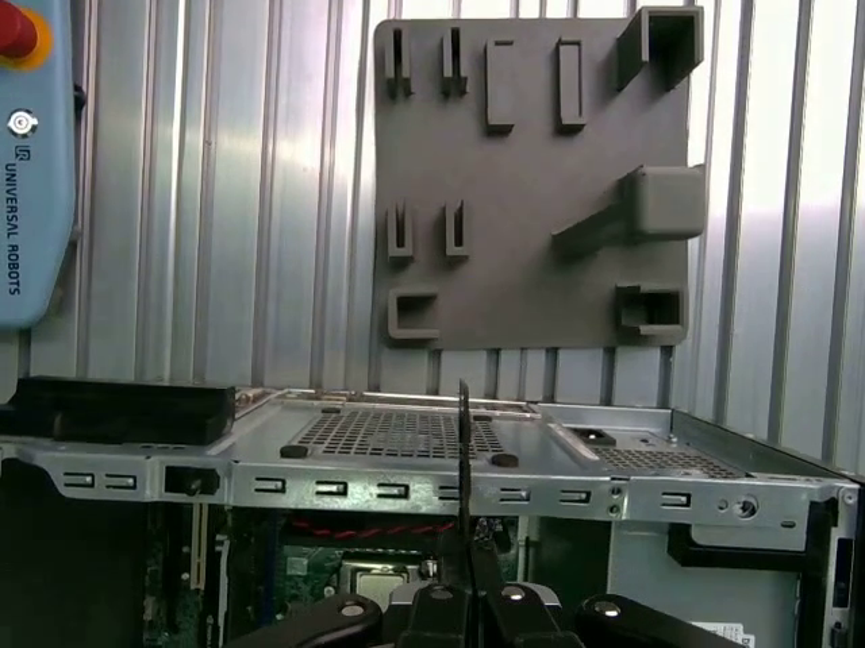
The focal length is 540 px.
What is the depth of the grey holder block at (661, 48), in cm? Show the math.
Actual size ≈ 5.2 cm
Edge pixels: (616, 48), (703, 48)
Size in pixels = 703 − 616 = 87 px
Distance = focal length × actual size / size in pixels = 540 × 5.2 / 87 = 32.3 cm
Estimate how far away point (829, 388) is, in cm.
36.6
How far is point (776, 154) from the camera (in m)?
0.361
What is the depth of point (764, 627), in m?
0.211
